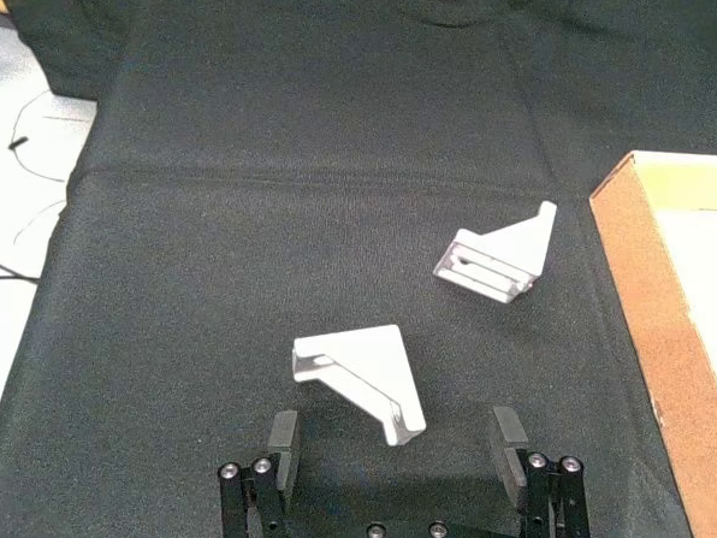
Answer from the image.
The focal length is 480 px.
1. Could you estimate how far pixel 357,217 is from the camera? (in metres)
The depth is 0.24 metres.
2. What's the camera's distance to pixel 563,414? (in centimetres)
Depth: 21 centimetres.
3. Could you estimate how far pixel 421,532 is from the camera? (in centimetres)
I'd say 10 centimetres.
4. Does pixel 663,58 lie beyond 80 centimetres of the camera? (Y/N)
N
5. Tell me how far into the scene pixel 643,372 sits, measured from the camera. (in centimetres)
About 22 centimetres from the camera.
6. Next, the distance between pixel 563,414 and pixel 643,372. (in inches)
About 2 inches.
